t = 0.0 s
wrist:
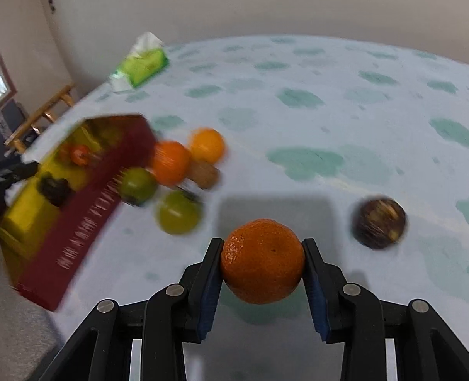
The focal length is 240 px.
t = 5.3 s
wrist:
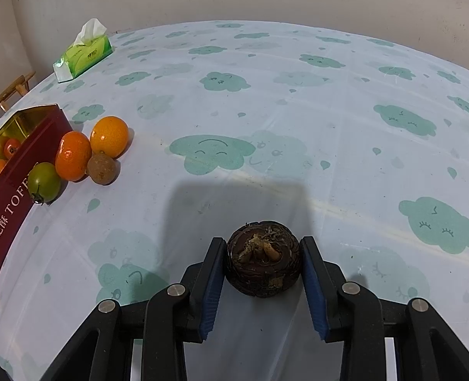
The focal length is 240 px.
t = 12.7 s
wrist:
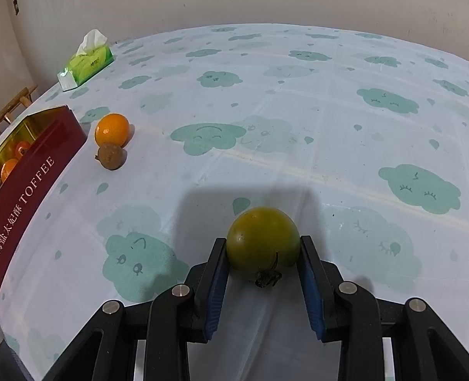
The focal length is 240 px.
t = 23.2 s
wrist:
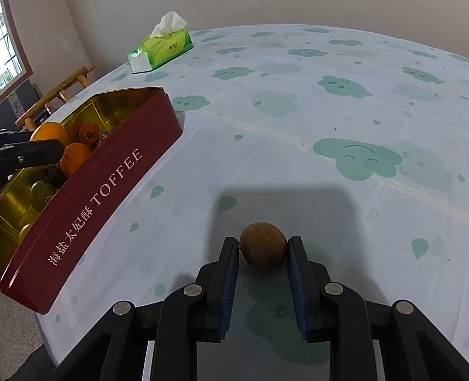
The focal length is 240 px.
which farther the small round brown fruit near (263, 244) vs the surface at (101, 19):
the surface at (101, 19)
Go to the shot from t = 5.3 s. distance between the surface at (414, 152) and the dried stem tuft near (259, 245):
0.161 m
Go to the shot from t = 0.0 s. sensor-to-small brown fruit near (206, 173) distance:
0.200 m
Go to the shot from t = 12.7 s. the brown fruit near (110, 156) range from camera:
0.186 m
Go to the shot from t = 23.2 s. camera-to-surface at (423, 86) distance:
0.205 m
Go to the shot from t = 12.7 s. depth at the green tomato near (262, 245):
0.099 m
